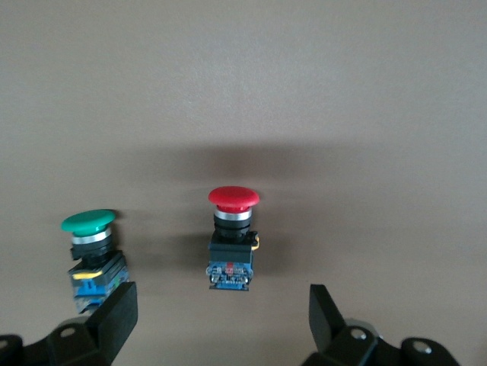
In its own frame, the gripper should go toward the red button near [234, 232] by 0.3 centimetres right and 1.6 centimetres up.
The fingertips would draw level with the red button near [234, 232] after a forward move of 6.3 centimetres.
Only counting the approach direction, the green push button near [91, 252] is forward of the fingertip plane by 6.6 centimetres.
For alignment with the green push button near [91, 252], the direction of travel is left.
